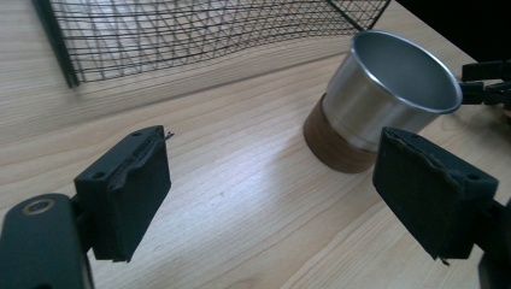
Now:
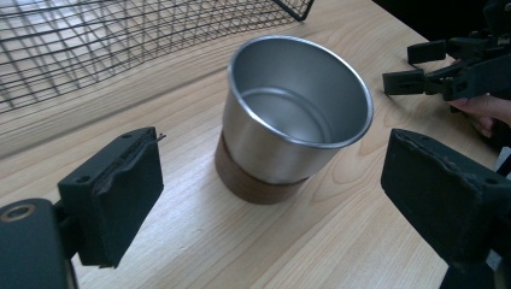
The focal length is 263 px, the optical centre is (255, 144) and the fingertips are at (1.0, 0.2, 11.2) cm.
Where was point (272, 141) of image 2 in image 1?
[382, 100]
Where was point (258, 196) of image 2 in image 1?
[344, 163]
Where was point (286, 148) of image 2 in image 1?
[394, 108]
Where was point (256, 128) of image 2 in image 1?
[371, 89]
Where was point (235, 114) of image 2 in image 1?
[354, 81]
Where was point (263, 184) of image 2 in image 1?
[354, 149]
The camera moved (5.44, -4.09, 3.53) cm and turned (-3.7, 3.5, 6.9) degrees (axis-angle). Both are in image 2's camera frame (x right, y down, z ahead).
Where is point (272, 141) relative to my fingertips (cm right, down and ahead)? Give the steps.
Same point in image 1: (382, 100)
Lens distortion: small
With the camera's turn undone = (382, 100) rotated by (3.7, -3.5, -6.9) degrees = (357, 70)
Shift in x = 357 − 272 = 85 px
Pixels from centre = 357 − 255 = 102 px
Depth = (focal length × move right − pixels from centre × move ahead) / shift = (263 × 5.44 − 102 × 3.53) / 85 = (1430.72 − 360.06) / 85 = 1070.66 / 85 = 12.6 cm
Right of the camera = (x − centre x) × depth / focal length = (272 − 255) × 12.6 / 263 = 0.8 cm
Down from the camera = (y − centre y) × depth / focal length = (141 − 144) × 12.6 / 263 = -0.1 cm
From the fingertips = (right, down, depth) − fingertips = (0.8, -0.1, 12.6) − (1.0, 0.2, 11.2) = (-0.2, -0.3, 1.4) cm
Is that point where the fingertips would close? maybe
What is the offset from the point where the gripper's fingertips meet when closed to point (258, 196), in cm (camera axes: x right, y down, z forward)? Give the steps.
Same point in image 1: (344, 163)
Lens distortion: small
With the camera's turn undone = (344, 163) rotated by (3.7, -3.5, -6.9) degrees = (327, 136)
Shift in x = 327 − 258 = 69 px
Pixels from centre = 327 − 255 = 72 px
Depth = (focal length × move right − pixels from centre × move ahead) / shift = (263 × 5.44 − 72 × 3.53) / 69 = (1430.72 − 254.16) / 69 = 1176.56 / 69 = 17.1 cm
Right of the camera = (x − centre x) × depth / focal length = (258 − 255) × 17.1 / 263 = 0.2 cm
Down from the camera = (y − centre y) × depth / focal length = (196 − 144) × 17.1 / 263 = 3.4 cm
From the fingertips = (right, down, depth) − fingertips = (0.2, 3.4, 17.1) − (1.0, 0.2, 11.2) = (-0.8, 3.2, 5.9) cm
Is that point where the fingertips would close? no
